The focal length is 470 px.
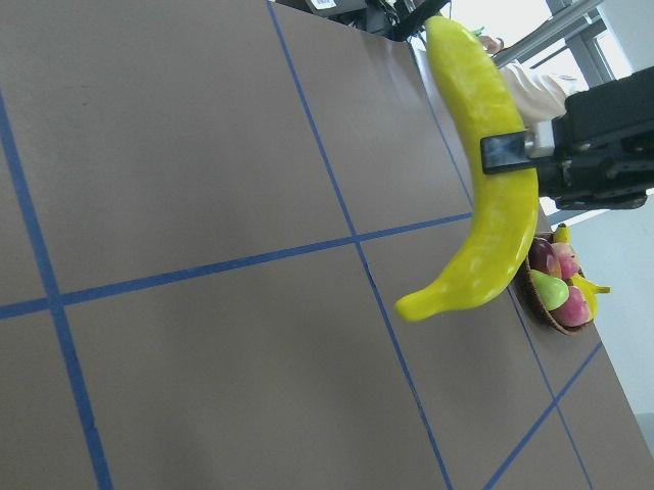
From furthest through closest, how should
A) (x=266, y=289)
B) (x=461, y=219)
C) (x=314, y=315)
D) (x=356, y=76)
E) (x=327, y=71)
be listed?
(x=461, y=219), (x=356, y=76), (x=327, y=71), (x=314, y=315), (x=266, y=289)

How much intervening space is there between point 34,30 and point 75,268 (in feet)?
0.788

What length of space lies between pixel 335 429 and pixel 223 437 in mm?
143

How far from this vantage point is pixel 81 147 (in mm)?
439

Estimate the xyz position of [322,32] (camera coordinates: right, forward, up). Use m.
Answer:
(-0.008, 0.807, 0.366)

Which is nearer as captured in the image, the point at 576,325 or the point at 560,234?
the point at 576,325

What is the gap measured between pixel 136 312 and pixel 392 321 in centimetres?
36.0

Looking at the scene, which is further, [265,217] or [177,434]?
[265,217]

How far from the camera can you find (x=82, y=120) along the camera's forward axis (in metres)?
0.449

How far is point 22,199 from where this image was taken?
38.9cm

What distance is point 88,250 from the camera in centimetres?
41.1

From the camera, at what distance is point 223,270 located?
0.500 meters

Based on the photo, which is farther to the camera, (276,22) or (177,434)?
(276,22)

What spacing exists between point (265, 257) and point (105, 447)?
0.250 m

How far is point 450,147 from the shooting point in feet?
3.272

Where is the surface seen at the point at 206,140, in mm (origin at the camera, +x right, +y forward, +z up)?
(-139, 547, 123)

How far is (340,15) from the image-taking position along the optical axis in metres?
0.967

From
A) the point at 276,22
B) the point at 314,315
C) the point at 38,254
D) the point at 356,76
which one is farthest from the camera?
the point at 356,76

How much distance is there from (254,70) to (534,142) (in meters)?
0.480

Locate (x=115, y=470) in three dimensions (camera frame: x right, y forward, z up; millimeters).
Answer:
(-164, 367, -173)

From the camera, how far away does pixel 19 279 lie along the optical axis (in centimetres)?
36.7

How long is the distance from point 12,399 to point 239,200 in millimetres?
294

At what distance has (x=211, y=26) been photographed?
62.0 centimetres
